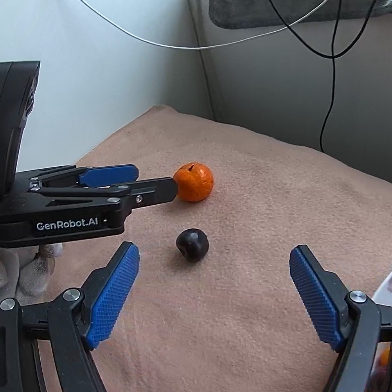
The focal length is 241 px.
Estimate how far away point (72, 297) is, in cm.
6.8
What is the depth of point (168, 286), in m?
0.19
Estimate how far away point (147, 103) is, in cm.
39.6
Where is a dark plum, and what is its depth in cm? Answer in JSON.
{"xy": [192, 245], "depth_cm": 18.8}
